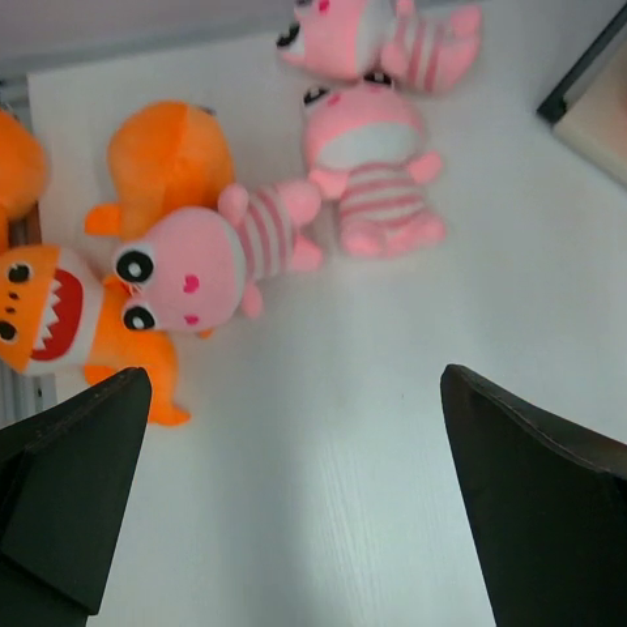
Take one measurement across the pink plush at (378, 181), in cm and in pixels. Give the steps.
Real size ≈ 16.4 cm
Edge pixels: (354, 87), (397, 254)
Size in the image = √((397 − 354)² + (254 − 87)²) = 172 px
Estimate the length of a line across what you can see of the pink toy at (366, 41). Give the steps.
Real size ≈ 19.5 cm
Edge pixels: (282, 35), (478, 51)
Size in the image = √((478 − 282)² + (51 − 35)²) = 197 px
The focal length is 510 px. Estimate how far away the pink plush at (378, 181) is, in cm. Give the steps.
Depth = focal length × real size ÷ size in the image = 510 × 16.4 ÷ 172 = 48.6 cm
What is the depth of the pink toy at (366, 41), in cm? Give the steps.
Depth = focal length × real size ÷ size in the image = 510 × 19.5 ÷ 197 = 50.5 cm
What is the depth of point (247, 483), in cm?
50.4
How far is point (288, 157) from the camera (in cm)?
55.6
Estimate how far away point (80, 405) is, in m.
0.11
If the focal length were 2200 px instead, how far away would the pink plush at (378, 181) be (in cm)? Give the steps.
Depth = focal length × real size ÷ size in the image = 2200 × 16.4 ÷ 172 = 209.8 cm
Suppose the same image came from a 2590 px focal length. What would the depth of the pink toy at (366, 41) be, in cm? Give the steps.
Depth = focal length × real size ÷ size in the image = 2590 × 19.5 ÷ 197 = 256.4 cm
